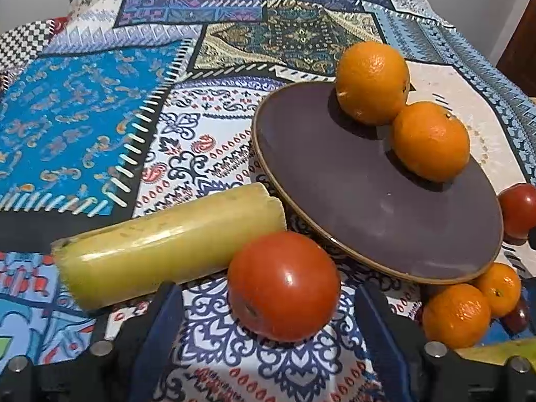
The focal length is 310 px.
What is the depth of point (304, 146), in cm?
20.3
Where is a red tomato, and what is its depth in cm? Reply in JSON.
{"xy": [283, 285], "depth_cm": 11.0}
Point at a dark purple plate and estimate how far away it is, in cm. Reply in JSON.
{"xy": [371, 209], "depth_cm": 18.5}
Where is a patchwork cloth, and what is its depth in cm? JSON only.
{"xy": [67, 123], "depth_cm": 20.1}
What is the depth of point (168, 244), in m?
0.125
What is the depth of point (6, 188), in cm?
15.8
